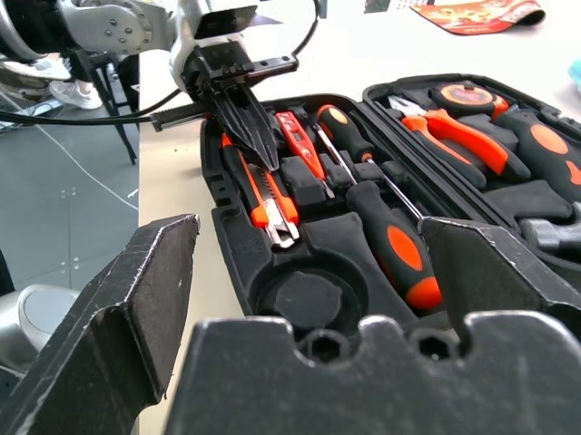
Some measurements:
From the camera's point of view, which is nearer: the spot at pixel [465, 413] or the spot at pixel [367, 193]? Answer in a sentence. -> That would be the spot at pixel [465, 413].
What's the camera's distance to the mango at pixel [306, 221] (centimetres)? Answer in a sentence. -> I don't see any mango in this image.
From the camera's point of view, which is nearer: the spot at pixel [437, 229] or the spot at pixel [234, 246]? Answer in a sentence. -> The spot at pixel [437, 229] is nearer.
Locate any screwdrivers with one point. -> [389, 226]
